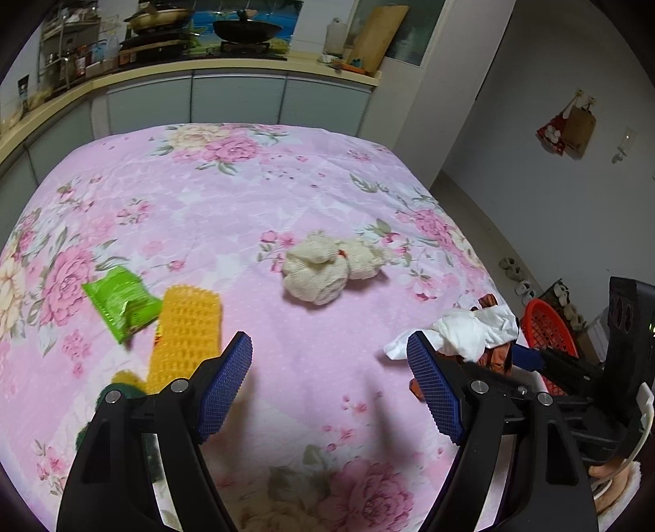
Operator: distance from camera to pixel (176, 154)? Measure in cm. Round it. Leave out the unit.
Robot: 27
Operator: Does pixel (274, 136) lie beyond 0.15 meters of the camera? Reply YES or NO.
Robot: YES.
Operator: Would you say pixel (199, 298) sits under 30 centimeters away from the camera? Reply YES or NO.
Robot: YES.
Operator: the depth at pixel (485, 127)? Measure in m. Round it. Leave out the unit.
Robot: 1.62
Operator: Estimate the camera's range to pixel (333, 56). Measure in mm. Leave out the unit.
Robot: 1027
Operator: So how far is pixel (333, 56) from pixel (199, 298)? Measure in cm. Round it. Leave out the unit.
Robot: 151
